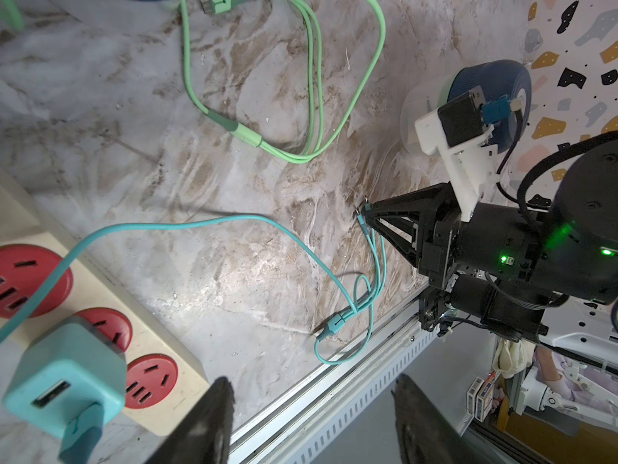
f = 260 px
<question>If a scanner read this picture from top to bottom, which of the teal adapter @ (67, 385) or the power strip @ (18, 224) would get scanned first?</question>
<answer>The power strip</answer>
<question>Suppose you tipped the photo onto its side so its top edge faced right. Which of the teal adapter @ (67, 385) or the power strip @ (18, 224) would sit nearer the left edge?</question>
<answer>The teal adapter</answer>
